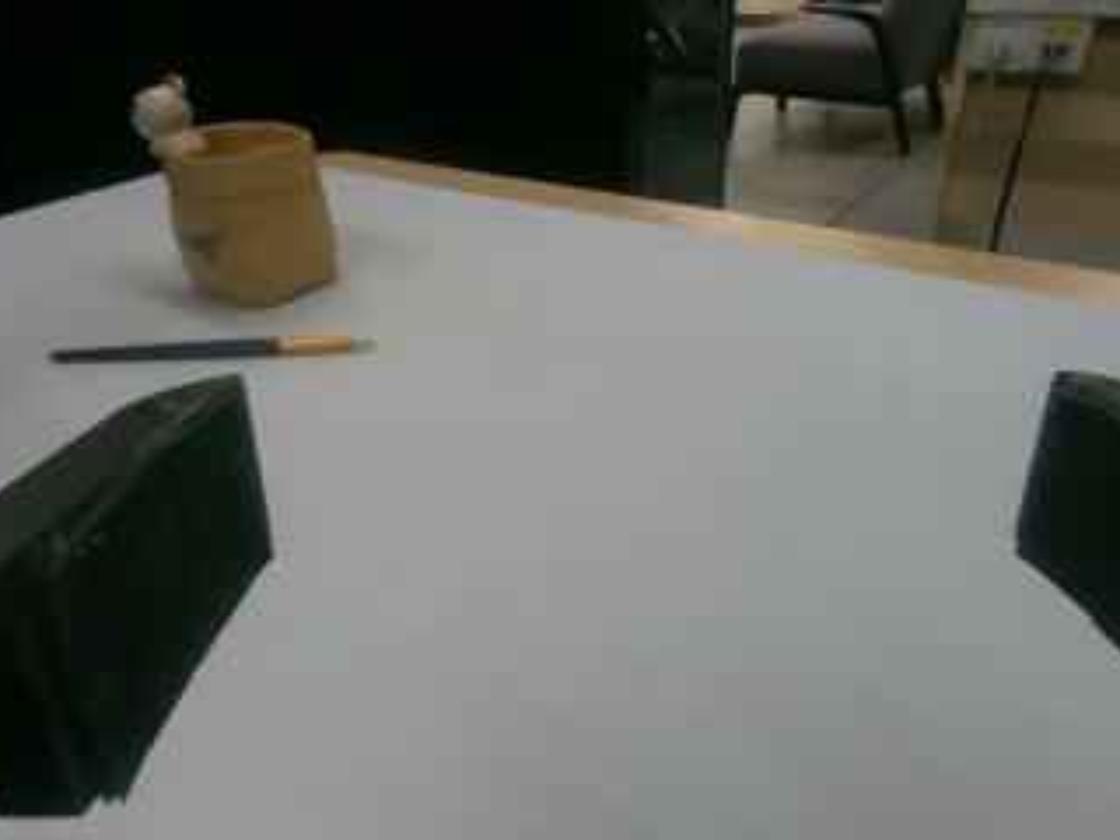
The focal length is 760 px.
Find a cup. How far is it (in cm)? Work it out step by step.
Location: (253, 215)
Opposite edges: (171, 210), (316, 159)
Apparent size = √((316 − 171)² + (210 − 159)²) = 154 px
Physical size ≈ 7.7 cm
Depth = focal length × physical size / apparent size = 760 × 7.7 / 154 = 38.0 cm
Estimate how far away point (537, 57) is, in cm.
139.3
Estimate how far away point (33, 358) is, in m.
0.356
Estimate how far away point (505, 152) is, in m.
1.486
